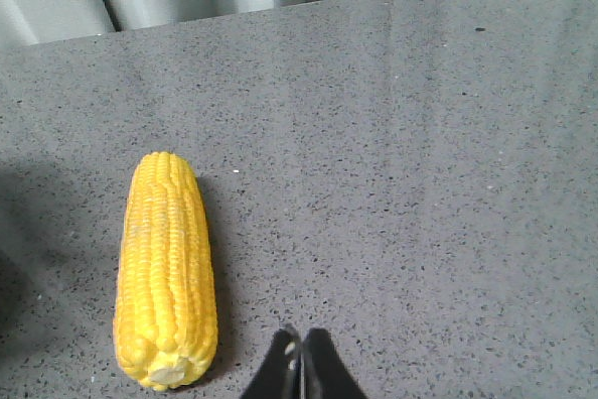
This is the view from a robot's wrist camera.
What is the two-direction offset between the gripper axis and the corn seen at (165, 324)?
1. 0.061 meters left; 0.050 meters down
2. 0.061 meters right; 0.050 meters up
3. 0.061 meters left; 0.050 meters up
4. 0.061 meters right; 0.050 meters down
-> 1. 0.061 meters left; 0.050 meters down
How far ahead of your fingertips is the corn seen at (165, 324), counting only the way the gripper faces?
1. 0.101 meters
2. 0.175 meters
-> 1. 0.101 meters
